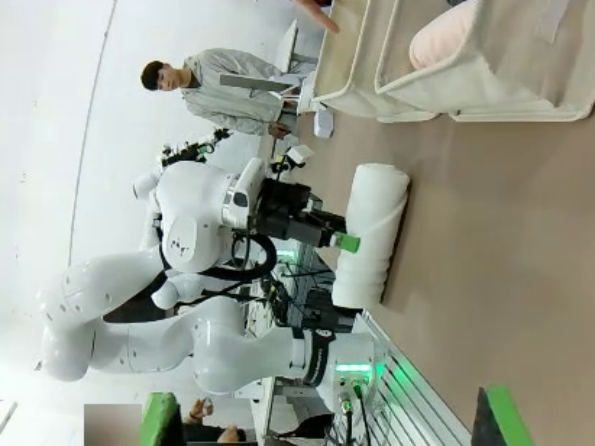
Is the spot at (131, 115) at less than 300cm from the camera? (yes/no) No
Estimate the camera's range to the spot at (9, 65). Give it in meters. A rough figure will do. 4.42m, roughly.
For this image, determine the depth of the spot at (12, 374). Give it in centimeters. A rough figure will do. It's roughly 424cm from the lens.
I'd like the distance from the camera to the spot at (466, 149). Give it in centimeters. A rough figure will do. About 61cm from the camera.
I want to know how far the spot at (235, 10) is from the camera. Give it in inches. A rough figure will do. Approximately 189in.
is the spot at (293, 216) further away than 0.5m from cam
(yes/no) Yes
